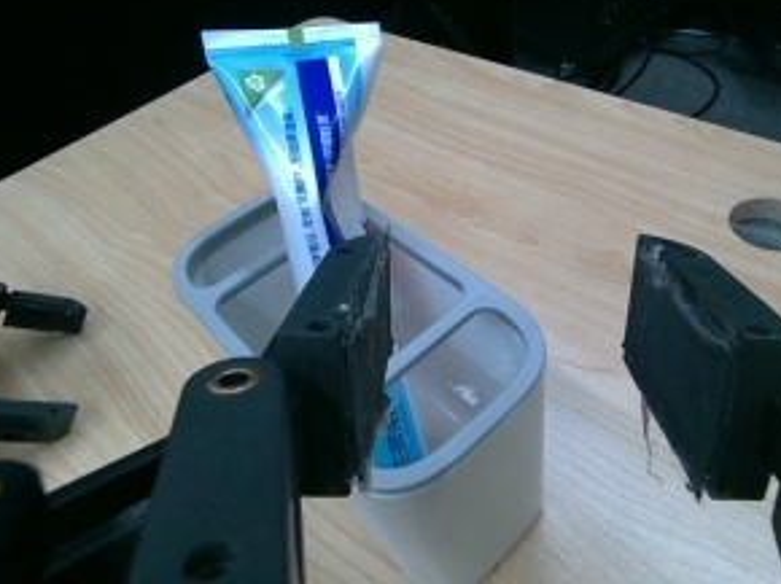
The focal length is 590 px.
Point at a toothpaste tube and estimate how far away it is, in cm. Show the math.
Pixel: (294, 74)
Endpoints: (290, 30), (290, 270)
Size in the image = 270 − 30 = 240 px
True size ≈ 8.2 cm
Distance = focal length × true size ÷ size in the image = 590 × 8.2 ÷ 240 = 20.2 cm
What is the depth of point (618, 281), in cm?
34.3
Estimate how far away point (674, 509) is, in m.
0.249
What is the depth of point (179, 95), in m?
0.570
